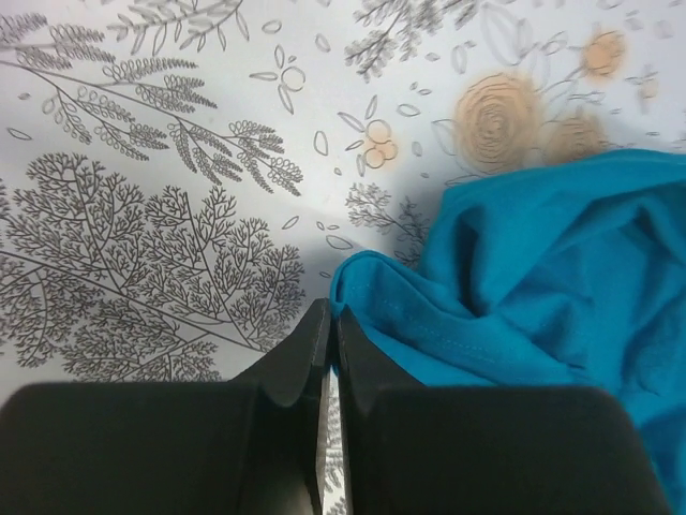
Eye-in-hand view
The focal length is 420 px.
viewer distance to the point at (x=259, y=237) (millimetres) = 160
depth of the point at (x=279, y=166) (millimetres) = 154
viewer distance to the point at (x=646, y=398) (millimetres) = 211
distance the point at (x=259, y=237) to the point at (x=646, y=398) (millimetres) = 209
the point at (x=479, y=161) depth (from camera) (millimetres) = 174
the point at (x=128, y=159) depth estimate (millimetres) = 142
